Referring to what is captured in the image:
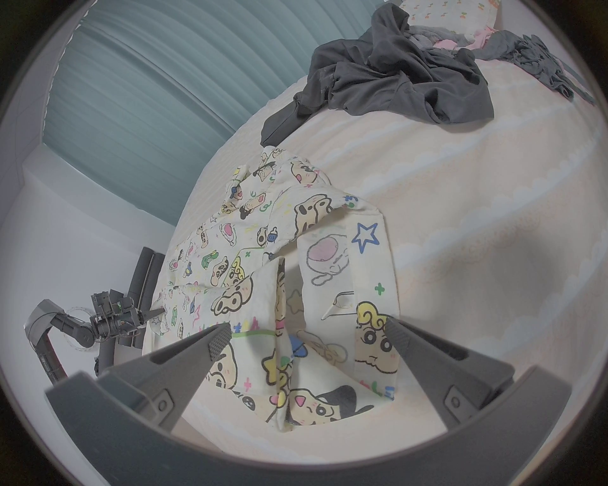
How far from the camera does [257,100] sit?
3.356 ft

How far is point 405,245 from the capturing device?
0.108 meters

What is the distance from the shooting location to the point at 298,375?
0.088m

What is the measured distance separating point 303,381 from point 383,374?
50 mm

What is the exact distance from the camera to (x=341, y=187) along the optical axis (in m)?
0.164

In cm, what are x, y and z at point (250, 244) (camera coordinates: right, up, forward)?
(-7.0, -0.1, 20.8)

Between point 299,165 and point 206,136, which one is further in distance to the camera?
point 206,136

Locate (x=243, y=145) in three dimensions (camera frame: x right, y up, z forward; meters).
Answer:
(-0.237, 0.388, 0.568)

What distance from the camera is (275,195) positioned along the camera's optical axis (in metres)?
0.225

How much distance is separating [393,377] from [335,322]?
5.3 cm

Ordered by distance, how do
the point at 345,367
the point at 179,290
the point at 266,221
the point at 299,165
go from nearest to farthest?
the point at 345,367 → the point at 299,165 → the point at 266,221 → the point at 179,290

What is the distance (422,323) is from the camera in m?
0.080

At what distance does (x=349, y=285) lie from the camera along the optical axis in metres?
0.118

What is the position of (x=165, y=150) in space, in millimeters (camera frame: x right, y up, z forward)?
(-1390, 939, 1194)

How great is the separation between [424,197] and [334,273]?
0.096 meters

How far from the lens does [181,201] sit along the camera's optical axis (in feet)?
5.941

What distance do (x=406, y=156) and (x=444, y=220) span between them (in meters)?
0.077

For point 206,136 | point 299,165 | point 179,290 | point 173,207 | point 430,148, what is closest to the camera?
point 430,148

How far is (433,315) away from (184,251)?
0.546 meters

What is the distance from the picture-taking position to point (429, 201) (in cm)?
10.8

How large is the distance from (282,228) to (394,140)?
0.514 ft

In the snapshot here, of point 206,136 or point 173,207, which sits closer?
point 206,136

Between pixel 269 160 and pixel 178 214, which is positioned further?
pixel 178 214
